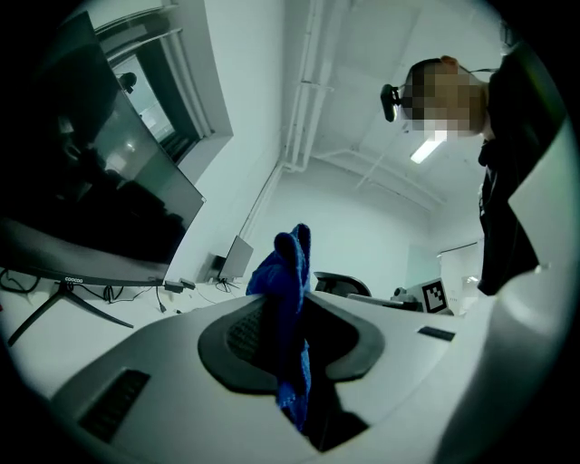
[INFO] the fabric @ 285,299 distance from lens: 0.3 ft.
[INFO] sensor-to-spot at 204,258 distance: 3.4 ft.
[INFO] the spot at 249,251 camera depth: 4.8 ft.
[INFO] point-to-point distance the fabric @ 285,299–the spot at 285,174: 8.3 ft.
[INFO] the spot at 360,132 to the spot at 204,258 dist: 9.2 ft.
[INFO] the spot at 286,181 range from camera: 7.7 ft.
